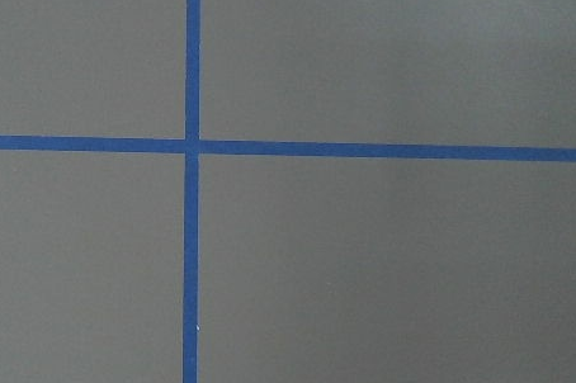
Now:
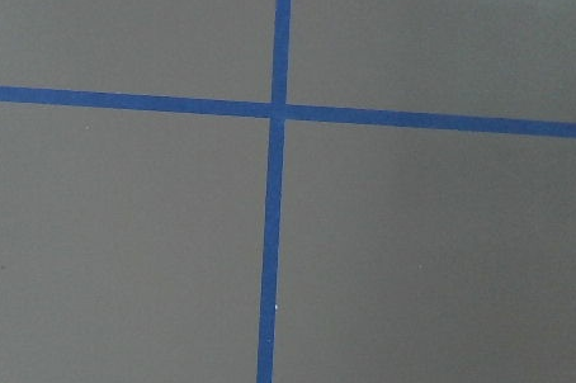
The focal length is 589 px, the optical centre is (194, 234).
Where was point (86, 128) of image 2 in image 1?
[14, 170]
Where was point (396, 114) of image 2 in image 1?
[300, 145]
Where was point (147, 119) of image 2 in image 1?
[71, 159]
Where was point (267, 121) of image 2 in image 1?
[182, 156]
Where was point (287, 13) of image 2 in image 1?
[196, 57]
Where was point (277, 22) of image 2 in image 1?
[187, 65]
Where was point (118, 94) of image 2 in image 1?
[42, 137]
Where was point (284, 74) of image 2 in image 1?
[196, 112]
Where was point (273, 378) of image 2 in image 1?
out of view
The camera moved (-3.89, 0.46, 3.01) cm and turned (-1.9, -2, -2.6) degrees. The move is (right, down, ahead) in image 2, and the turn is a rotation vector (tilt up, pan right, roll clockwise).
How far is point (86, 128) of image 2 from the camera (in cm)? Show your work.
In image 1: (14, 170)
Lens distortion: small
Corrected for the turn = (14, 170) rotated by (1.9, 2, 2.6) degrees = (39, 143)
Parallax in x = 39 - 86 = -47 px
Pixels from centre = 39 - 194 = -155 px
Depth = (focal length * move right - pixels from centre * move ahead) / parallax = (589 * (-3.89) - (-155) * 3.01) / (-47) = (-2291.21 - (-466.55)) / (-47) = -1824.66 / (-47) = 38.8 cm
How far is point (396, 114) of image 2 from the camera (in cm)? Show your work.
In image 1: (300, 145)
Lens distortion: small
Corrected for the turn = (300, 145) rotated by (1.9, 2, 2.6) degrees = (326, 130)
Parallax in x = 326 - 396 = -70 px
Pixels from centre = 326 - 194 = 132 px
Depth = (focal length * move right - pixels from centre * move ahead) / parallax = (589 * (-3.89) - 132 * 3.01) / (-70) = (-2291.21 - 397.32) / (-70) = -2688.53 / (-70) = 38.4 cm
